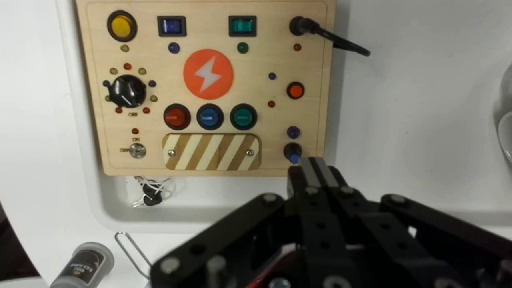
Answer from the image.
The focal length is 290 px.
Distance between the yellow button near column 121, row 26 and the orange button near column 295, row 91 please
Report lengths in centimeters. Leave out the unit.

14.8

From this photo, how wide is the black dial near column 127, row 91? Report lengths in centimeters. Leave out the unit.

3.1

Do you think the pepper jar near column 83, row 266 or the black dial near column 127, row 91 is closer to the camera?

black dial

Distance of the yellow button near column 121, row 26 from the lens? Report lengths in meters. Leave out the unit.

0.233

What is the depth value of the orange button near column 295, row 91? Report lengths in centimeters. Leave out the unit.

24.2

